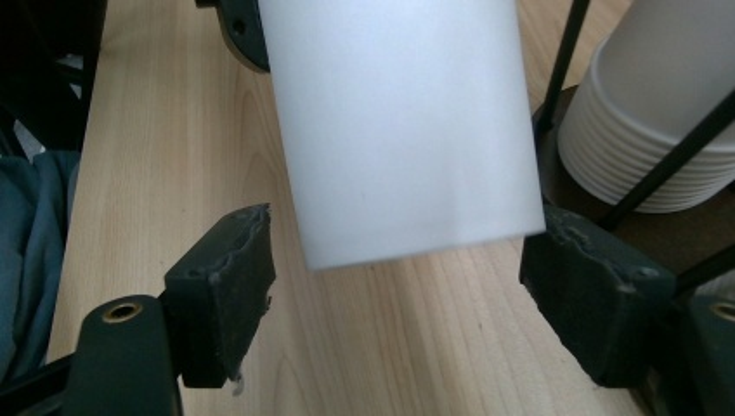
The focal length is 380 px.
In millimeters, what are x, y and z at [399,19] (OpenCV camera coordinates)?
(7, -38, 75)

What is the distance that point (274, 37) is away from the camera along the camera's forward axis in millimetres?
85

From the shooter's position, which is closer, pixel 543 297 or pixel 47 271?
pixel 543 297

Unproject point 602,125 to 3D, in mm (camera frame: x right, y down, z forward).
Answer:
(100, -35, 159)

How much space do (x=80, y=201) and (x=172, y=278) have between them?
0.239 meters

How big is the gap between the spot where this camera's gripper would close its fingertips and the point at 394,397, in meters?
0.095

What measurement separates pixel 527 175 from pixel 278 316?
15.5 cm

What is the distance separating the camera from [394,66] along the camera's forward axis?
7.7 cm

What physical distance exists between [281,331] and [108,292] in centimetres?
10.7

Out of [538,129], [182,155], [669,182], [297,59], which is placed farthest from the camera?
[182,155]

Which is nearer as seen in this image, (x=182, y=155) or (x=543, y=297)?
(x=543, y=297)

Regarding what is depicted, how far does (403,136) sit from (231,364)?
57mm

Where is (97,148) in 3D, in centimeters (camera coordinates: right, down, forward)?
(-19.4, -4.3, 27.0)

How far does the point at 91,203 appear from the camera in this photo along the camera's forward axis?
24.5 cm

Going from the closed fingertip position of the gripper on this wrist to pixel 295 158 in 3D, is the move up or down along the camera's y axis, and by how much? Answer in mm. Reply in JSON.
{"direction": "up", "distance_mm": 18}

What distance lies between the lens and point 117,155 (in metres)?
0.264

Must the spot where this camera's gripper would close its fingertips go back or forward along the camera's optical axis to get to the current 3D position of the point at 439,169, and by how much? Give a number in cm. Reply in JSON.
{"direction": "back", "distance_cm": 3.3}

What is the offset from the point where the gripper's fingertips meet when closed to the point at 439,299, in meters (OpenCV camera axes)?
(0.027, 0.038, 0.072)

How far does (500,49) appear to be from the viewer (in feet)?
0.220

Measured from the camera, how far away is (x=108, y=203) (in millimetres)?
243

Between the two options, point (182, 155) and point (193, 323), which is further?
point (182, 155)

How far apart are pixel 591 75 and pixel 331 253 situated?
5.74 inches

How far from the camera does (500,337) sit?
0.565 feet

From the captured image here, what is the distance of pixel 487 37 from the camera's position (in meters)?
0.066

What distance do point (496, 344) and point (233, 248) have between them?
0.455 ft

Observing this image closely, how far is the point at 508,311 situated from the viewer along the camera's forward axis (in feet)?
0.581

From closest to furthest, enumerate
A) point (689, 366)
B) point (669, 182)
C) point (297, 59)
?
point (689, 366)
point (297, 59)
point (669, 182)
